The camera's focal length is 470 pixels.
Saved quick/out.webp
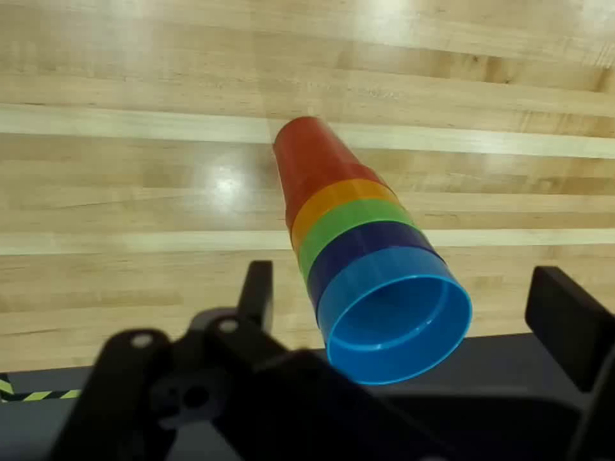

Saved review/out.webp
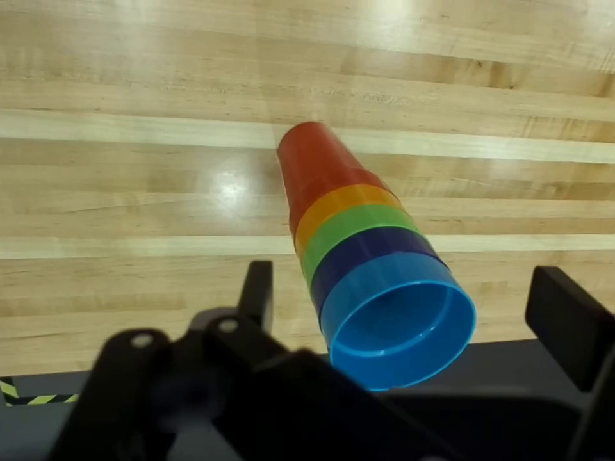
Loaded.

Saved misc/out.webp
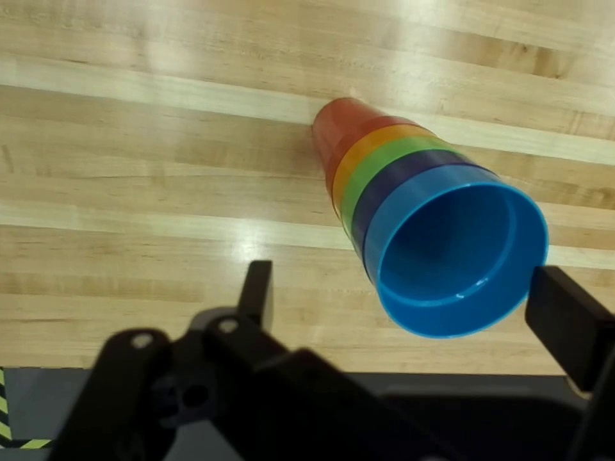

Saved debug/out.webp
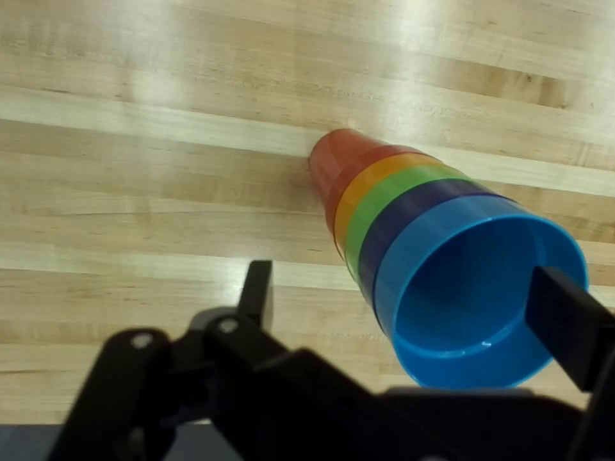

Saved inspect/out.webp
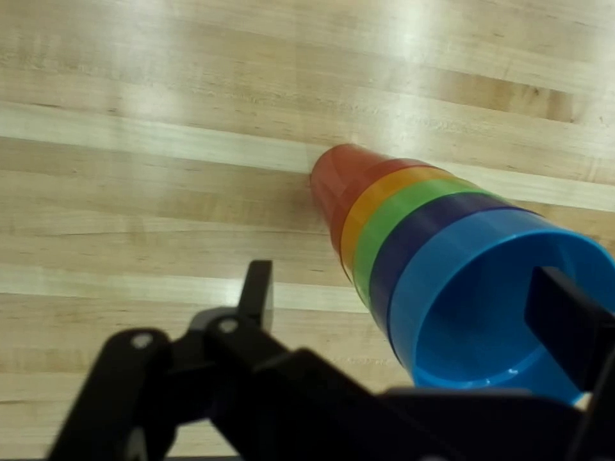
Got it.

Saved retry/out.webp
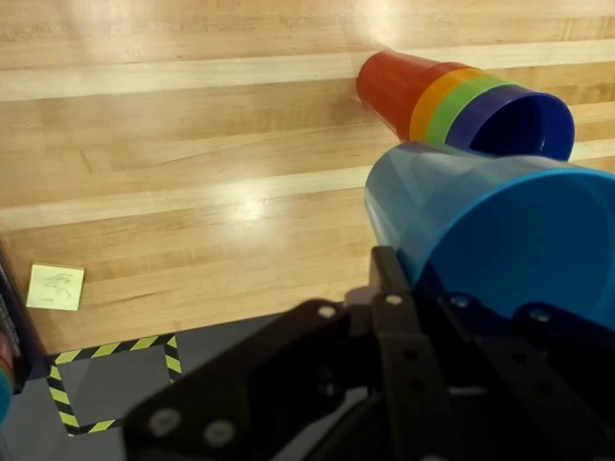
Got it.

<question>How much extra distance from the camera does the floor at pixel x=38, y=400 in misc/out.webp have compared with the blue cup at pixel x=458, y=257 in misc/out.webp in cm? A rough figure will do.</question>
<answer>144 cm</answer>
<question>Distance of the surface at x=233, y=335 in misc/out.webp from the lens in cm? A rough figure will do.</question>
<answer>11 cm</answer>
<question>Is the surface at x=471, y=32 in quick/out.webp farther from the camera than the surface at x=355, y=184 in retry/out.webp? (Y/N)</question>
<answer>N</answer>
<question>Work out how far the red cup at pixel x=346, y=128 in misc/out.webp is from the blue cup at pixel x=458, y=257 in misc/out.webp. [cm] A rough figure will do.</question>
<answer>12 cm</answer>
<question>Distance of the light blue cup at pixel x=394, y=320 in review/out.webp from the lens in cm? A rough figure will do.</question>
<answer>33 cm</answer>
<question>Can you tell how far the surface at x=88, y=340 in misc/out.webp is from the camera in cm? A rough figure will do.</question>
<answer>52 cm</answer>
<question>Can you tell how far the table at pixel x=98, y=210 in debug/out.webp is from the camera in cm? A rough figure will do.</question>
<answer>41 cm</answer>
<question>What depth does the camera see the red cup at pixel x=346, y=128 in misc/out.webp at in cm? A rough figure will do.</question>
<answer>34 cm</answer>
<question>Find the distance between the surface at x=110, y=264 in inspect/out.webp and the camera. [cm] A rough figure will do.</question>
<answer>40 cm</answer>
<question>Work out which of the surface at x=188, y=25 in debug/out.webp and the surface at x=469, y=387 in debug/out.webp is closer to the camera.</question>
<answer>the surface at x=469, y=387 in debug/out.webp</answer>
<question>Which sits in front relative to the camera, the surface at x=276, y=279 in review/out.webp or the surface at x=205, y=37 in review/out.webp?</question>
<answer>the surface at x=205, y=37 in review/out.webp</answer>
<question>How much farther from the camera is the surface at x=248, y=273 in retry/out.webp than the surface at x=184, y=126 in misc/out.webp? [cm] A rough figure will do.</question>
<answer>16 cm</answer>
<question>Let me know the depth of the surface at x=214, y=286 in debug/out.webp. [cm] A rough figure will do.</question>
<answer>46 cm</answer>
